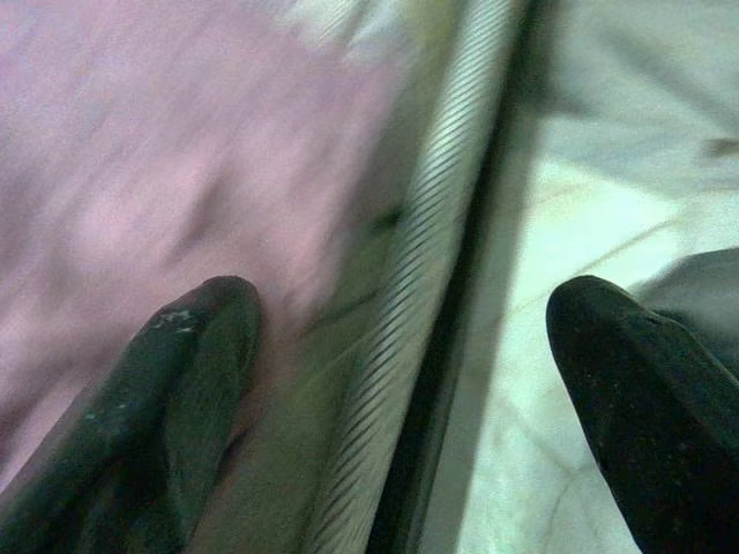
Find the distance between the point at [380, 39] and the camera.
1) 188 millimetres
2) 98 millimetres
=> 1) 188 millimetres
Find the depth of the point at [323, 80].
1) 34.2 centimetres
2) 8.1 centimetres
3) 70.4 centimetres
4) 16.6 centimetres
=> 4) 16.6 centimetres
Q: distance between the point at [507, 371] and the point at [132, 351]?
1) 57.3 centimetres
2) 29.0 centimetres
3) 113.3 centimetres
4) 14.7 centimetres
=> 1) 57.3 centimetres
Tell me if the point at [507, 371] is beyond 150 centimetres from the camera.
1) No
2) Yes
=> 1) No
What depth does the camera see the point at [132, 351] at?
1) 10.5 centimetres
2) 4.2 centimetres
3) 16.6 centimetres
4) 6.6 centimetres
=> 4) 6.6 centimetres
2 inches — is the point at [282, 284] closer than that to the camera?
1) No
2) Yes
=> 1) No
